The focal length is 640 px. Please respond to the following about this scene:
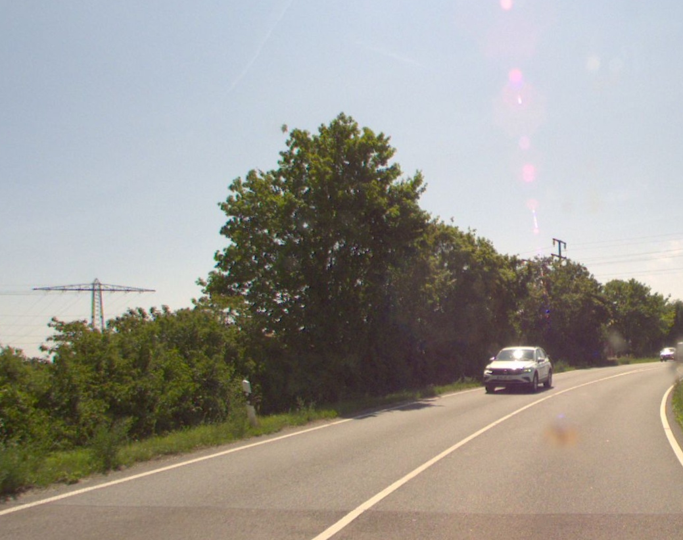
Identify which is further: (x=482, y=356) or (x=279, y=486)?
(x=482, y=356)

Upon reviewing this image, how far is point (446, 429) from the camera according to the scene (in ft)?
40.0

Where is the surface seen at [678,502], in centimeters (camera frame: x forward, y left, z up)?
(553, -325, -225)

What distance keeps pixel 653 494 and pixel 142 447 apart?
7707 millimetres

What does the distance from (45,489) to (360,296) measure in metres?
15.4

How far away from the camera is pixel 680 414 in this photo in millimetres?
11354

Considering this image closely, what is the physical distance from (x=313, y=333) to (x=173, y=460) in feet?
32.5

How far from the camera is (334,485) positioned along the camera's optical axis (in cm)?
771

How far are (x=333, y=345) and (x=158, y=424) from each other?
855 cm

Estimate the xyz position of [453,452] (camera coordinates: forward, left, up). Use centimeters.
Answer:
(939, -162, -268)

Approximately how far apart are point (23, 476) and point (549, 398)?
47.3 feet

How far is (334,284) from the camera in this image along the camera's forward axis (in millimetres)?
22554

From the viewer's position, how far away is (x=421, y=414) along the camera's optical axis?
51.1ft

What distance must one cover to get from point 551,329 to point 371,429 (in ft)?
112

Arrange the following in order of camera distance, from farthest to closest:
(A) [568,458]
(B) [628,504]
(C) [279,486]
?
(A) [568,458] > (C) [279,486] > (B) [628,504]

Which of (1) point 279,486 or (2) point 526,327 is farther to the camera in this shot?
(2) point 526,327

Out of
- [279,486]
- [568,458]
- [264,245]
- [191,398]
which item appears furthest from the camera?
[264,245]

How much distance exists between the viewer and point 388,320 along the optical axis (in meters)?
24.2

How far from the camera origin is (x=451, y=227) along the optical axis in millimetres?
31372

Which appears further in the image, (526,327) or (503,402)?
(526,327)

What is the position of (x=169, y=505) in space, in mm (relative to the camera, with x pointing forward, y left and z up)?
(7154, 1664, -2384)

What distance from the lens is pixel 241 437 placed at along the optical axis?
1205 centimetres

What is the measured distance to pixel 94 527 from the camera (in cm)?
650
